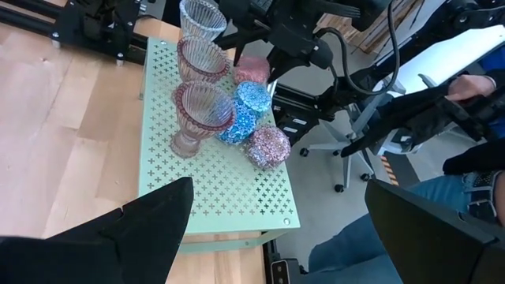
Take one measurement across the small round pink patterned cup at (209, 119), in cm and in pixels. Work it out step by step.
True span ≈ 6.0 cm
Endpoints: (177, 118), (234, 121)
Span in the image = √((234 - 177)² + (121 - 118)²) = 57 px
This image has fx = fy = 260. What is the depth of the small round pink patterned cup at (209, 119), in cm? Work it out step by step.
Distance = focal length × true span / span in the image = 260 × 6.0 / 57 = 27.4 cm
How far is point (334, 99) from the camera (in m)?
0.715
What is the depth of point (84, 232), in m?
0.060
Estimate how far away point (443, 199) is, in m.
0.704
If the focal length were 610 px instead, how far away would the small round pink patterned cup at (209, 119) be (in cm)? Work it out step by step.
Distance = focal length × true span / span in the image = 610 × 6.0 / 57 = 64.2 cm
